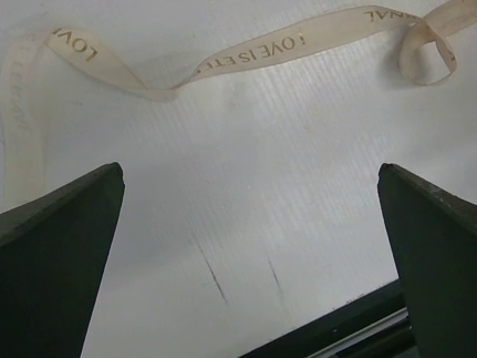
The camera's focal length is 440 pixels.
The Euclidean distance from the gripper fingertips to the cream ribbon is 7.1 inches.
